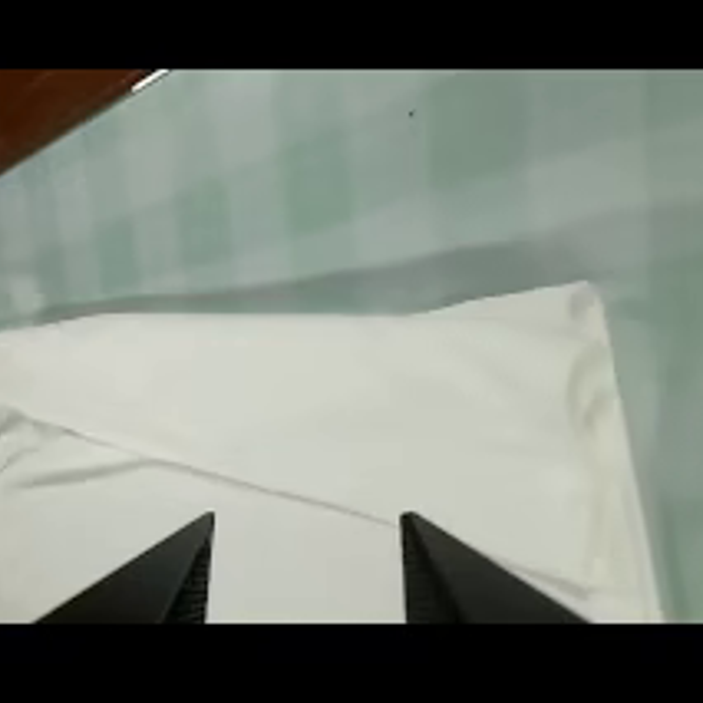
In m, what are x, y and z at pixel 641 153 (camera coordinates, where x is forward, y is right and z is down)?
(0.252, 0.092, -0.063)

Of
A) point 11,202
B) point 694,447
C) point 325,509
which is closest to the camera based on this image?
point 694,447

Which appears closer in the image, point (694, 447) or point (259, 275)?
point (694, 447)

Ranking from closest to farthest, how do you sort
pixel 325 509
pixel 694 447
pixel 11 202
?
1. pixel 694 447
2. pixel 325 509
3. pixel 11 202

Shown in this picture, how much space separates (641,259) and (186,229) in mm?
230

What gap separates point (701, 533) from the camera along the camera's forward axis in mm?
254

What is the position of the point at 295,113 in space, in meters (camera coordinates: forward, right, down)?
(0.339, -0.025, -0.105)

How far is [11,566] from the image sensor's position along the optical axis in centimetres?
56.6

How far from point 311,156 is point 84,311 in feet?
0.67

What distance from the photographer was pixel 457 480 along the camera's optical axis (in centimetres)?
30.8

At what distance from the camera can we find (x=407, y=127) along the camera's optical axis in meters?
0.30

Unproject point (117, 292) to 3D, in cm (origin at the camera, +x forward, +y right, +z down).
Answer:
(43.9, -13.8, -3.5)

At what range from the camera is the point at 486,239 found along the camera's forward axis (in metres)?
0.29

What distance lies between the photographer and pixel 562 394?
27.7cm

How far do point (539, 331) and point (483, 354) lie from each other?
0.96 inches

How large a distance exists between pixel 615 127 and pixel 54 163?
1.134 ft

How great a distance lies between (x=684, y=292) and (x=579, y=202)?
0.150 feet

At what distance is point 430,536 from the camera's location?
17.8 centimetres

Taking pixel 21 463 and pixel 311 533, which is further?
pixel 21 463

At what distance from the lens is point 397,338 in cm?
31.8

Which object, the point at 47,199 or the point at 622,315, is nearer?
the point at 622,315

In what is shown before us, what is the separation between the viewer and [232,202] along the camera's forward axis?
37.0 centimetres

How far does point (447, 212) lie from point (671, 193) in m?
0.08
